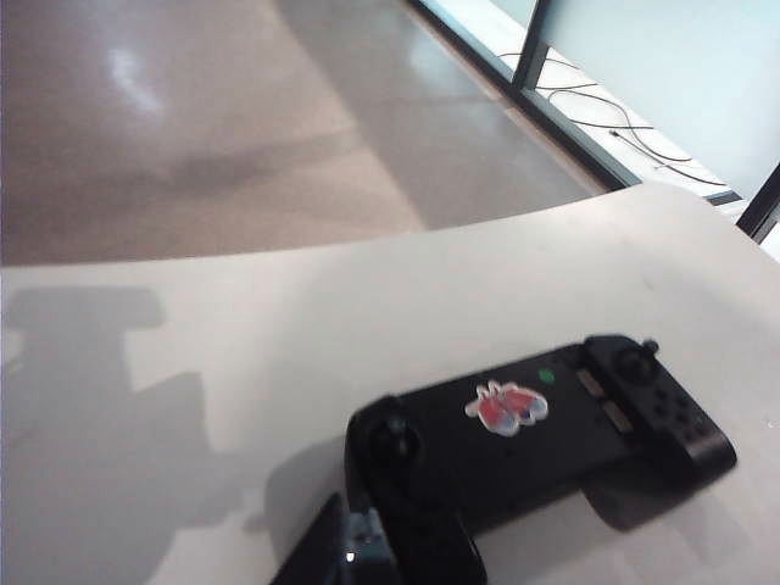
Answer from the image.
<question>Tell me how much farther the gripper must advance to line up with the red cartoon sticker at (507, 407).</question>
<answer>0.186 m</answer>
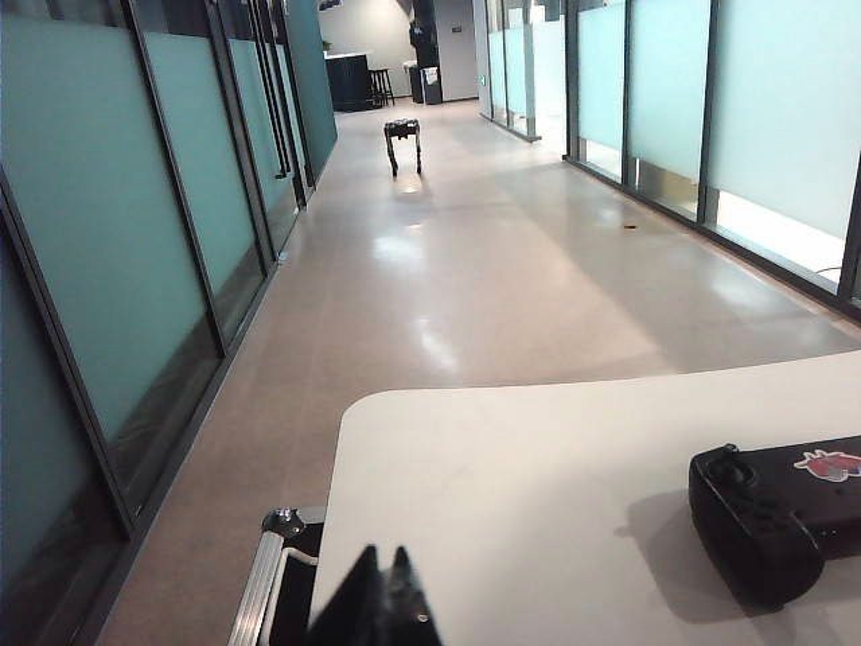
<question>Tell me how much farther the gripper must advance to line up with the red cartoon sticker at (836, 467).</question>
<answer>0.254 m</answer>
